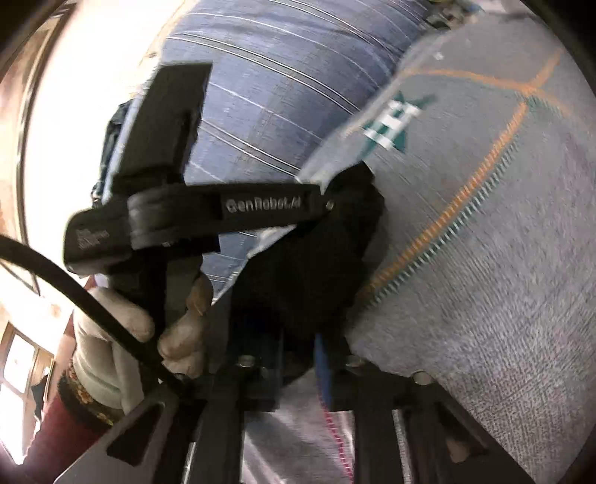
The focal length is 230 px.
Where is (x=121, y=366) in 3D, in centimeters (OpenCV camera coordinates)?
(-10.6, 6.7, 9.9)

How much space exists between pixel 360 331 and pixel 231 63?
44.6cm

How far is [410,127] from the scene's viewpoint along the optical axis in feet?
0.529

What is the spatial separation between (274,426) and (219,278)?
0.423 meters

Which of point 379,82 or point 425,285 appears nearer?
point 425,285

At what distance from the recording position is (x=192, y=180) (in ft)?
1.353

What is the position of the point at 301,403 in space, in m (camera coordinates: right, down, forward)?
(0.005, 0.114, 0.151)

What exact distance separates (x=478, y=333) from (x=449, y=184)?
0.294 feet

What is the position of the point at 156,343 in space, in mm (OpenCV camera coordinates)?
(-79, 50, 107)

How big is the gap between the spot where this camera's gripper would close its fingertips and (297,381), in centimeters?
7.2

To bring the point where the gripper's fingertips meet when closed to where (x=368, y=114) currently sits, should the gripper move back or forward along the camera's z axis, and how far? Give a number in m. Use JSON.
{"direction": "forward", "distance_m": 0.118}

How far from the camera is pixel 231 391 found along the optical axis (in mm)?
67

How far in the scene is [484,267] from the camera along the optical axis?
0.084m

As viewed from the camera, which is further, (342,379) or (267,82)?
(267,82)

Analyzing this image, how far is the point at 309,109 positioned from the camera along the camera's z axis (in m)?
0.322

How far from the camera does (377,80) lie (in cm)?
28.4

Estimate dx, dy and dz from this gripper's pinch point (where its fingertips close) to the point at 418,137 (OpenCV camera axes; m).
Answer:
(0.099, -0.133, 0.020)

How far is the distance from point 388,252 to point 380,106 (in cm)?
20.3

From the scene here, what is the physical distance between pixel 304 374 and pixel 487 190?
0.580 ft

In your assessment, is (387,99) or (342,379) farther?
(387,99)

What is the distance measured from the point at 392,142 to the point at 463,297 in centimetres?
15.3

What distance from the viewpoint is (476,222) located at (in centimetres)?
9.4

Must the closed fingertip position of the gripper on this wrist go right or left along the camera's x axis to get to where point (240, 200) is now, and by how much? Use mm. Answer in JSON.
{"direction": "left", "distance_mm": 23}

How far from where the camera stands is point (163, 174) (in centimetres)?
9.7

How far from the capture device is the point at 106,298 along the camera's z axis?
83mm

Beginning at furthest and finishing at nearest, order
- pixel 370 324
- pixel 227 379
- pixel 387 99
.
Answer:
pixel 387 99 > pixel 370 324 > pixel 227 379

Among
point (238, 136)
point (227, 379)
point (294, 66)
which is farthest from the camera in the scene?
point (238, 136)
